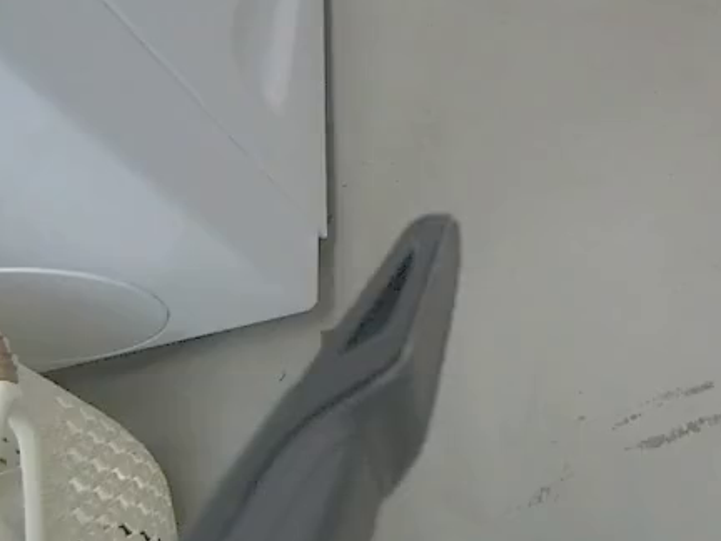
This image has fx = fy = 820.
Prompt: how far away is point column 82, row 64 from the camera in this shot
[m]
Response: 0.307

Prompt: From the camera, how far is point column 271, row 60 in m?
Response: 0.472

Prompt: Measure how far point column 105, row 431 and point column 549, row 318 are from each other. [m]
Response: 0.214

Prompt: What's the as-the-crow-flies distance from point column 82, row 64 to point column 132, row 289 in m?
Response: 0.136

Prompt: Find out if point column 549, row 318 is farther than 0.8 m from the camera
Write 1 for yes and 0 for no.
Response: 0

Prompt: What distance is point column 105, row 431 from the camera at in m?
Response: 0.411

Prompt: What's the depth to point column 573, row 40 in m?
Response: 0.506

